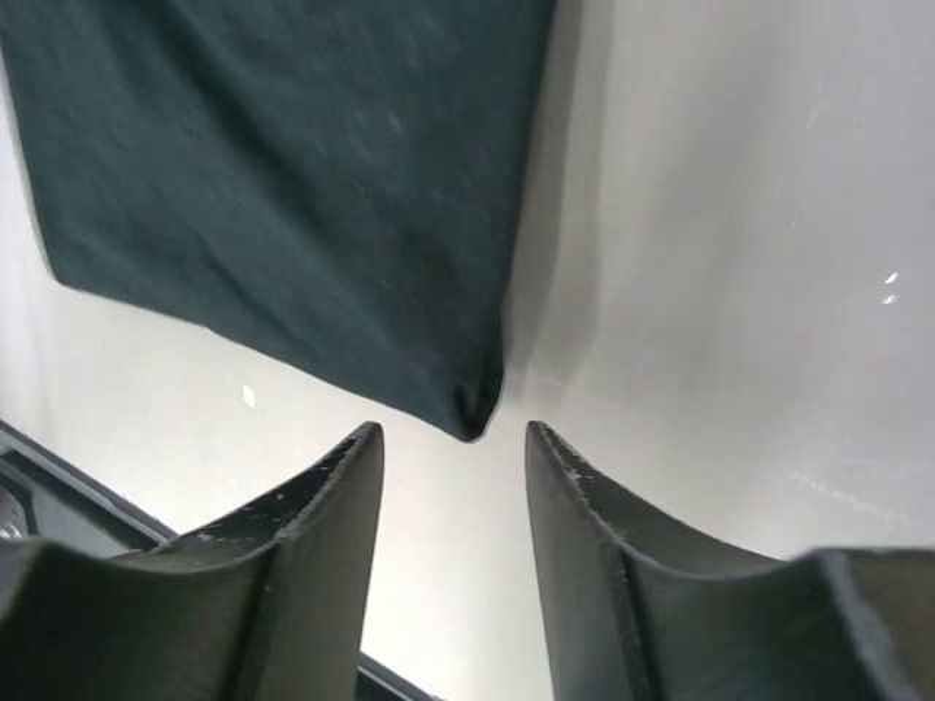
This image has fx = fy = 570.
[request] How far off are the gripper fingertips from the black cloth at (287,175), in m?
[reply] 0.106 meters
